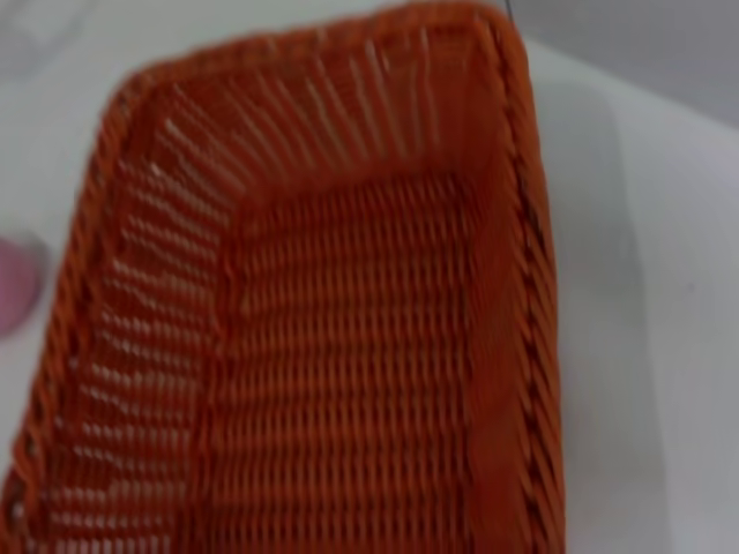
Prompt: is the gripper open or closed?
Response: can't tell, no gripper in view

Prompt: Order the basket at column 348, row 347 and pixel column 661, row 418 by distance to the camera: which is closest? Reply in plain English.
Response: Pixel column 661, row 418 is nearer the lens.

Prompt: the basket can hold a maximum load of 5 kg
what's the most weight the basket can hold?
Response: the basket can hold up to 5 kg.

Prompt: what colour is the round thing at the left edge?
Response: pink

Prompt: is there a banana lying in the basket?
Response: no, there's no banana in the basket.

